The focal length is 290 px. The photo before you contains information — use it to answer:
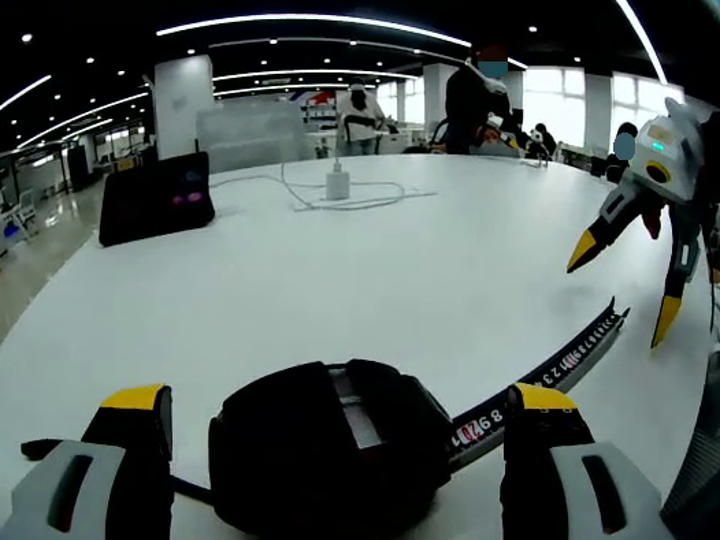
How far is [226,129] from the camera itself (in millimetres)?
935

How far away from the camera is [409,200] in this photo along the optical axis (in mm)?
547

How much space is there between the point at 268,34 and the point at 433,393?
522.1 centimetres

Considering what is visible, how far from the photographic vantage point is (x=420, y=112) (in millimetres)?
5380

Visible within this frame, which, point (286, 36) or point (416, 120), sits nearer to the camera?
point (286, 36)

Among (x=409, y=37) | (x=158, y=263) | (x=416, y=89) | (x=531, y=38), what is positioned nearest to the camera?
(x=158, y=263)

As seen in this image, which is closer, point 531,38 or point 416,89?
point 531,38

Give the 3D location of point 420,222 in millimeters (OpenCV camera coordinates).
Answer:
(94, -73, 437)

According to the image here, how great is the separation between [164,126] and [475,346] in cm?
507.6

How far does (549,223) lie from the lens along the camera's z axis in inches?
17.68

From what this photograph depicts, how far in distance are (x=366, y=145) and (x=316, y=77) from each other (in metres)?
3.541

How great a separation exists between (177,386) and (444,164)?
1020 mm

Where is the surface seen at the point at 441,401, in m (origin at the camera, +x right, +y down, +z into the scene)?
(0.052, 0.084, 0.166)

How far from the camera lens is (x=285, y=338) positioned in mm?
216

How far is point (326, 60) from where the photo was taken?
4.915 m

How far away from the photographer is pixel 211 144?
0.920 meters

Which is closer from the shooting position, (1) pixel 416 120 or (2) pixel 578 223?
(2) pixel 578 223

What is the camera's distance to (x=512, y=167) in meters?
1.046

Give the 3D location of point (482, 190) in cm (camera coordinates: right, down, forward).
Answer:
(30.0, -18.9, 64.2)

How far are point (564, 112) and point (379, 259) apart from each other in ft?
19.269

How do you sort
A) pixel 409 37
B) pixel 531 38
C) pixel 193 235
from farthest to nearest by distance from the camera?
pixel 409 37 > pixel 531 38 > pixel 193 235

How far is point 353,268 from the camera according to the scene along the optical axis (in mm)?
313

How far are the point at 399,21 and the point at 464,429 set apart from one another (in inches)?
193.57
